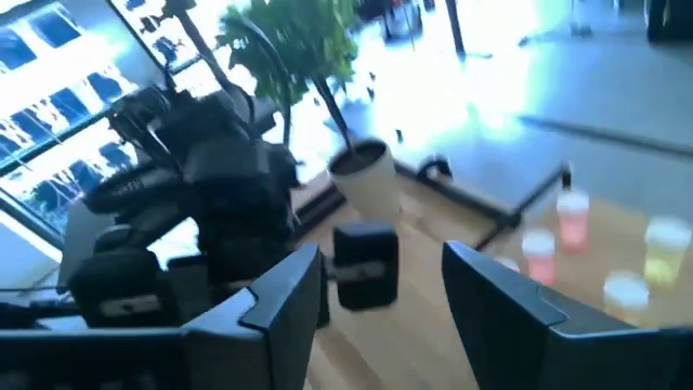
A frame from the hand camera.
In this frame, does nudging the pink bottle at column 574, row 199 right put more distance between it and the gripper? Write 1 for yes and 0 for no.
1
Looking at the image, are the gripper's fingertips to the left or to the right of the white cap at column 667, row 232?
left
